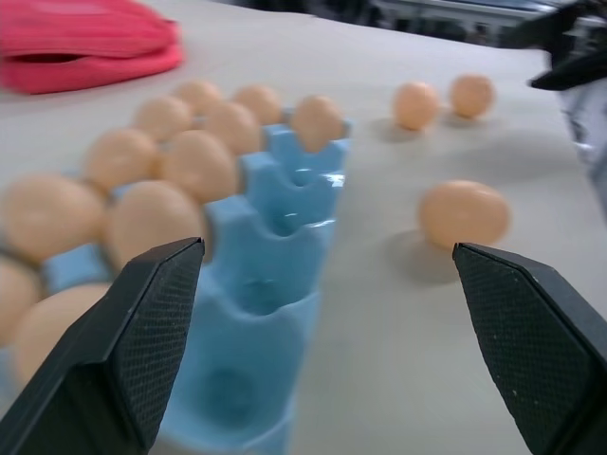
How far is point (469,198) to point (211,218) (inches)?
5.1in
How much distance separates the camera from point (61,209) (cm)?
14.9cm
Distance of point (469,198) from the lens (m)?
0.192m
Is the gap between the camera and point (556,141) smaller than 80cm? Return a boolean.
true
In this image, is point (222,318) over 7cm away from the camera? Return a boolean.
true
